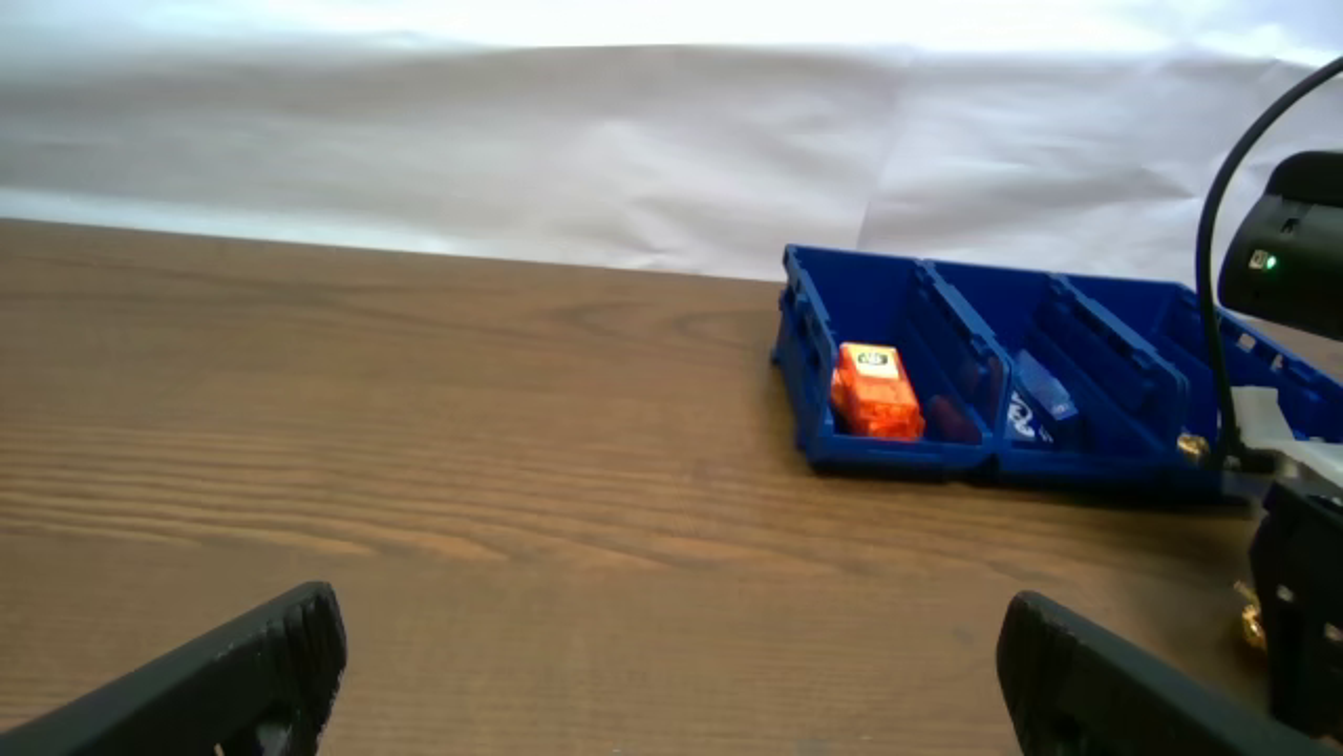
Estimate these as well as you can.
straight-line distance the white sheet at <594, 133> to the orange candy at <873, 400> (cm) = 32.5
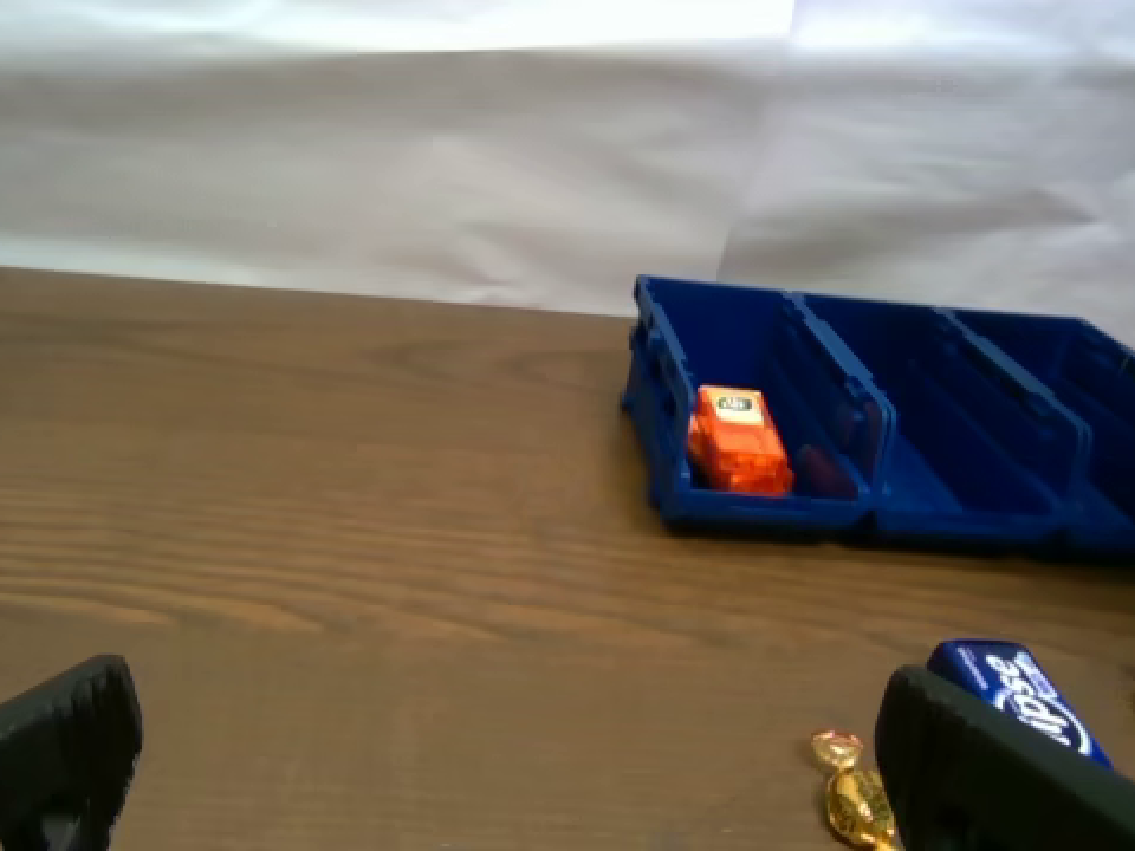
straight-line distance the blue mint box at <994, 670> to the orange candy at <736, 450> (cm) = 14.3
